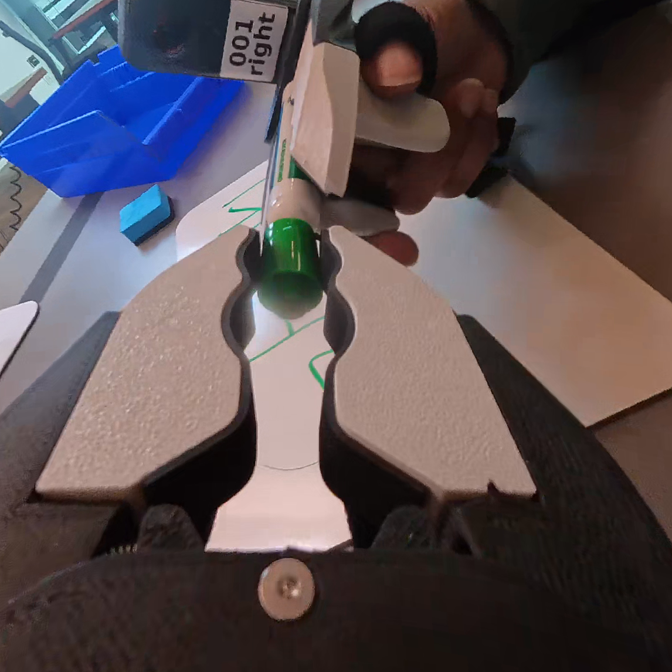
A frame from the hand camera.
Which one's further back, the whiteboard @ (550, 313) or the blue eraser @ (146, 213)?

The blue eraser.

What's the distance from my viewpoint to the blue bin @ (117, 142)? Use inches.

17.7 in.

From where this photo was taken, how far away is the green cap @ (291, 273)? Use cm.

11.9 cm.

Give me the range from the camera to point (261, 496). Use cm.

22.9 cm.

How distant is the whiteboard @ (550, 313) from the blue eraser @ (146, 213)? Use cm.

35.4 cm.

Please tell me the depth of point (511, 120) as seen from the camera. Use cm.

26.6 cm.

